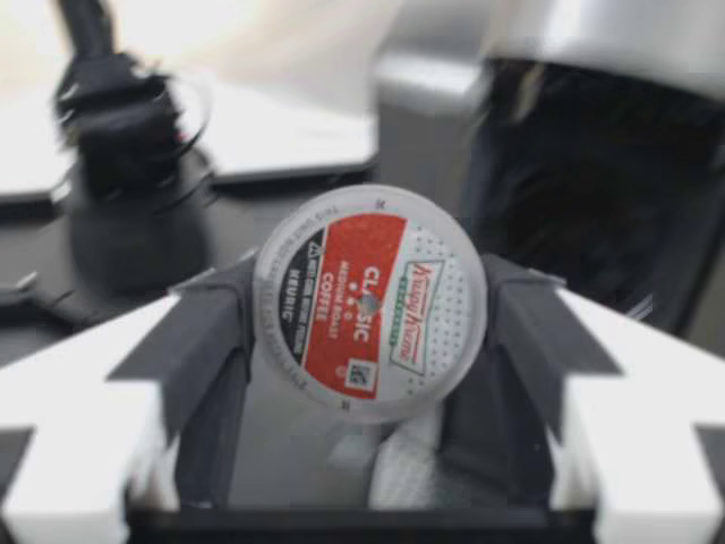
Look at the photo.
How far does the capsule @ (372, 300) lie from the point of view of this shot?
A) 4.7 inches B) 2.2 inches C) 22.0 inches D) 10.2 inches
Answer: A
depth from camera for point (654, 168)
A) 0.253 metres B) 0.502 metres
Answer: A
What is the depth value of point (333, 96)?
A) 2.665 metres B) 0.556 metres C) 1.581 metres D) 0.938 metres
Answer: D
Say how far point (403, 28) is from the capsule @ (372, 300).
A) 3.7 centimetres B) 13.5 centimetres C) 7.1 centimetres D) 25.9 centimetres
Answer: D
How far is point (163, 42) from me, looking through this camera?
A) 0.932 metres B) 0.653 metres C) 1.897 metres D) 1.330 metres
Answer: A
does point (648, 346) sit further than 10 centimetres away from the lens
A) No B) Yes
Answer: A
